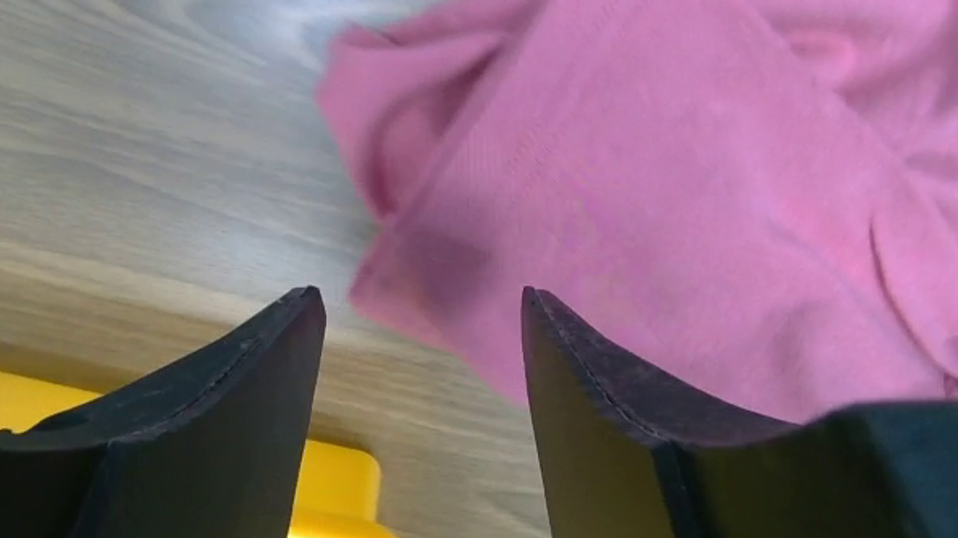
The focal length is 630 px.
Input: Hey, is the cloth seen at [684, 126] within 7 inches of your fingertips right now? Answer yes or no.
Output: Yes
